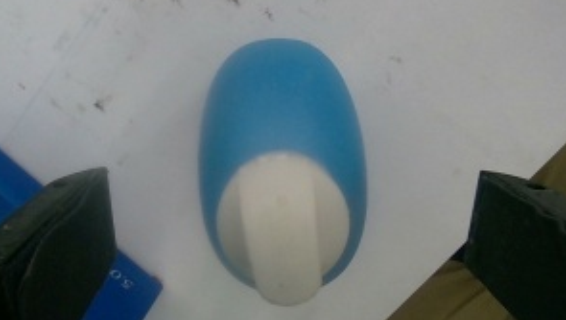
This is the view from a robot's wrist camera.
Camera-to-point at <0, 217> range?
Approximately 234 millimetres.

In this picture, how far from the camera is the point at <382, 18>?
The camera is 276 millimetres from the point at <382, 18>.

Depth reading at the point at <380, 276>?
It's roughly 307 millimetres from the lens.

So how far away from us is the point at <555, 112> in this picture?
Roughly 288 millimetres.

Straight-line distance, the point at <0, 217> to the point at <380, 276>?
It comes to 254 millimetres.

If you stretched a string from the point at <66, 2> straight to the point at <150, 68>, how long would it be?
Around 72 millimetres, point to point.

Guess how far the point at <150, 68> is from the lens.
Approximately 279 millimetres.

